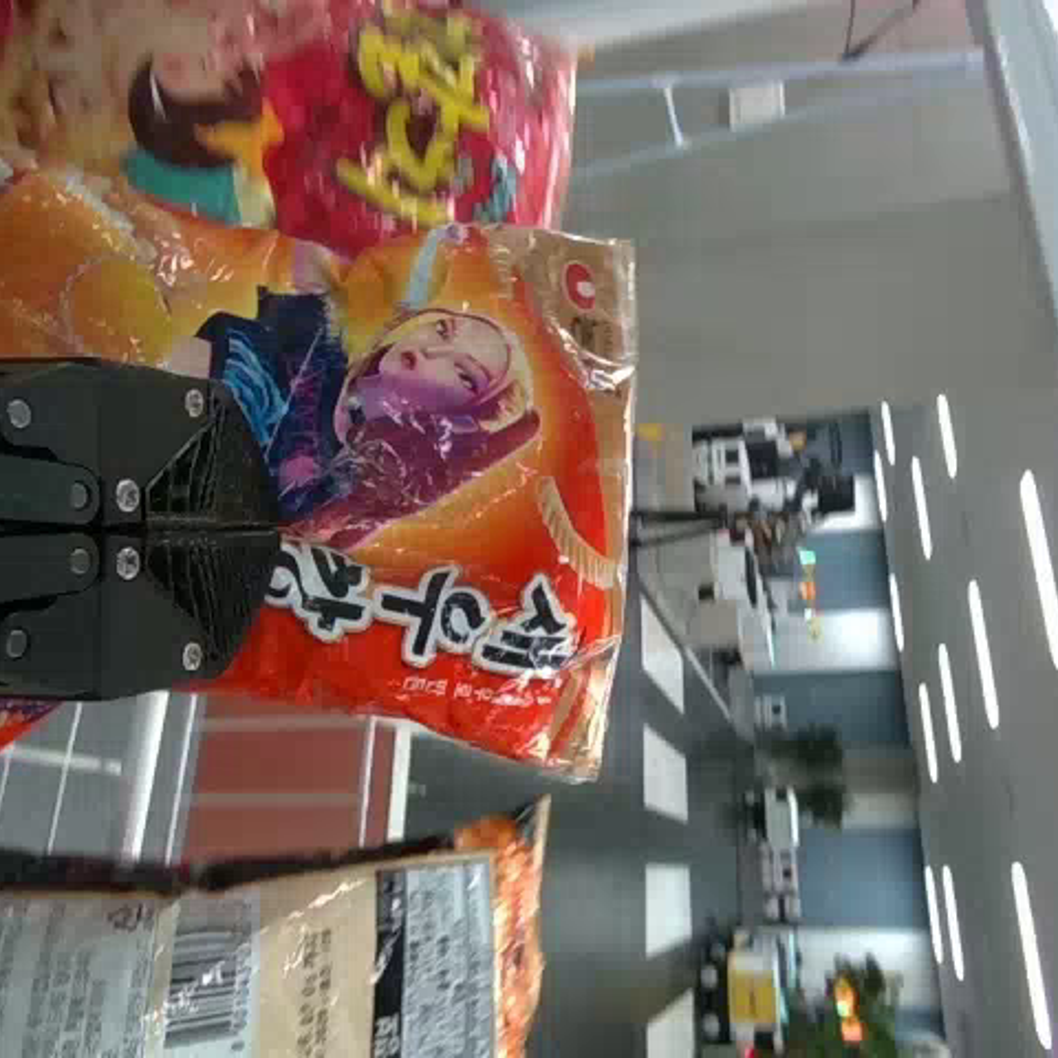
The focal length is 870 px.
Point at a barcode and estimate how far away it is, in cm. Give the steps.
Position in the image: (210, 979)
Endpoints: (169, 972), (249, 976)
Span in pixels = √((249 − 169)² + (976 − 972)²) = 80 px
True span ≈ 1.7 cm
Distance = focal length × true span ÷ span in pixels = 870 × 1.7 ÷ 80 = 18.5 cm
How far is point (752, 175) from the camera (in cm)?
175.7
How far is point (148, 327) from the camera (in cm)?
15.5
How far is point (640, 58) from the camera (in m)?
1.67
